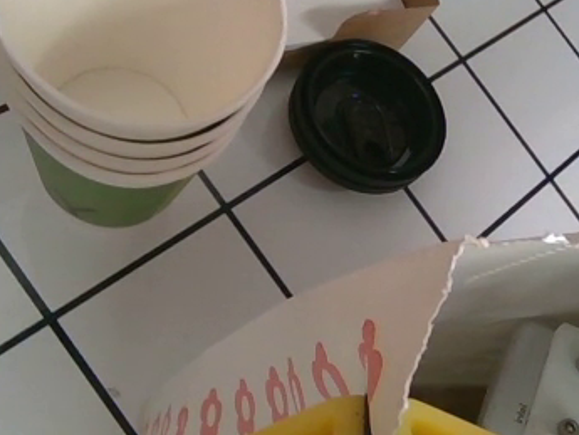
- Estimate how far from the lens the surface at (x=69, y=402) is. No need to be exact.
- Approximately 12 inches.
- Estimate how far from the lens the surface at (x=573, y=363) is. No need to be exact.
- Approximately 7 inches.
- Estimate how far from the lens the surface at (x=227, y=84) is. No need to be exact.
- Approximately 10 inches.
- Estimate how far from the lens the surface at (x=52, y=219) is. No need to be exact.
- Approximately 13 inches.
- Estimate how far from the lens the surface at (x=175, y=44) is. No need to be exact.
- Approximately 11 inches.
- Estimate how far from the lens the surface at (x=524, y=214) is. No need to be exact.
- Approximately 16 inches.
